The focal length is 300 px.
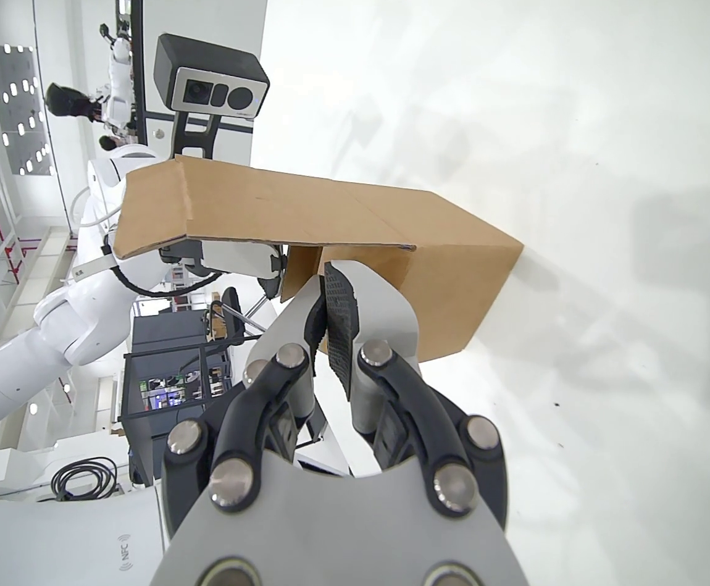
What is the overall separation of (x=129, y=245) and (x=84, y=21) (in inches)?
250.14

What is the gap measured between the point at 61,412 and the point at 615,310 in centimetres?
696.9

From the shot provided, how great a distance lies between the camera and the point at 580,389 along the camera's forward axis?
0.141 meters

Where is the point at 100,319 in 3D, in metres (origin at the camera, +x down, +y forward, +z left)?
(0.034, 0.356, 0.318)

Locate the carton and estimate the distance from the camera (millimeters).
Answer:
(449, 288), 152 millimeters

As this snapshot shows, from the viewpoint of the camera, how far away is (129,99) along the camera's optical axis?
1.450 meters

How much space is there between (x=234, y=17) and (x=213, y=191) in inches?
32.51

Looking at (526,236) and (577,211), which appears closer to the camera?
(577,211)

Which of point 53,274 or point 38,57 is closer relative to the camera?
point 38,57

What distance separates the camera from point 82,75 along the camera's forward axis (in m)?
3.838

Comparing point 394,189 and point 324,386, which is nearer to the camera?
point 394,189

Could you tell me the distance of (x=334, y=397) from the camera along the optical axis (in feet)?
1.199

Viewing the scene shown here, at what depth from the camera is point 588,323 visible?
13.6 cm

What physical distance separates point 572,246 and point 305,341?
133 millimetres

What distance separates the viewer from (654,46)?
101mm

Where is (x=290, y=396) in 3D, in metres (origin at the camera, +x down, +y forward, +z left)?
(0.029, 0.084, 0.019)

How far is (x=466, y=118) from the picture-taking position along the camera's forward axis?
180mm

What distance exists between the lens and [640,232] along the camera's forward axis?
116 mm
